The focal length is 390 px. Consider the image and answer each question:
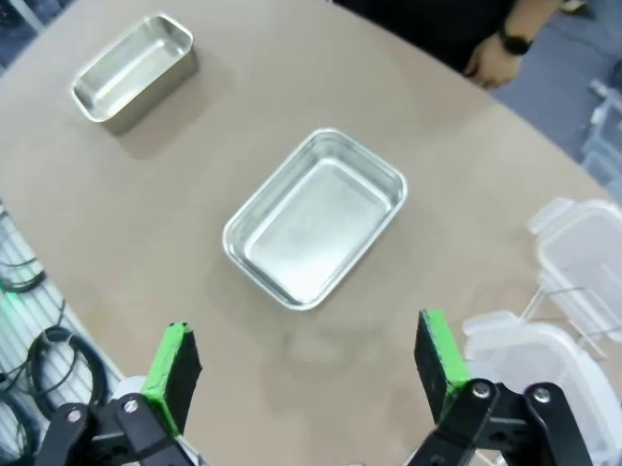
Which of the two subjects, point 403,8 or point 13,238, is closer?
point 403,8

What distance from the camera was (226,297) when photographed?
0.44 metres

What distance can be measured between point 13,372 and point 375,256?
2.268ft

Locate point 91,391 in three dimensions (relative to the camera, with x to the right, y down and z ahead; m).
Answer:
(-0.365, 0.266, 0.545)

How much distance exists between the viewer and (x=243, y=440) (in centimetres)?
39.5

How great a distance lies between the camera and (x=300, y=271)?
441mm

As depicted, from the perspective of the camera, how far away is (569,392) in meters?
0.26

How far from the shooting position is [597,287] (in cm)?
34.4

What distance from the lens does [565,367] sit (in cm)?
25.2

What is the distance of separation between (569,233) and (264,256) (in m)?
0.34

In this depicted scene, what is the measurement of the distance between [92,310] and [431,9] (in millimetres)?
669

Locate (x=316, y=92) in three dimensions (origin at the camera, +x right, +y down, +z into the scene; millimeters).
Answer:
(9, -188, 503)

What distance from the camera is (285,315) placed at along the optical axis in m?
0.43

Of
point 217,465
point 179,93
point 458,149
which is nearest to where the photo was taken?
point 217,465

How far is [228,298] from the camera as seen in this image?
1.440 ft

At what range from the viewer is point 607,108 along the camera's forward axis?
4.419 feet

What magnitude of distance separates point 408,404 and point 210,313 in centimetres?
24.6

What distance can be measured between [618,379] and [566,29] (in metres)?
2.03

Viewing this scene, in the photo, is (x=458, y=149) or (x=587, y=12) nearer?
(x=458, y=149)

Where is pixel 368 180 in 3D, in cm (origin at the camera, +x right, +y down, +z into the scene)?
(6.9, -6.3, 46.4)

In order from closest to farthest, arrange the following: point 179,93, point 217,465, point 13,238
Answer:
point 217,465, point 179,93, point 13,238

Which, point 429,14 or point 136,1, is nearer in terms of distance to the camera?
point 429,14

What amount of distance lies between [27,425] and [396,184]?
0.73m
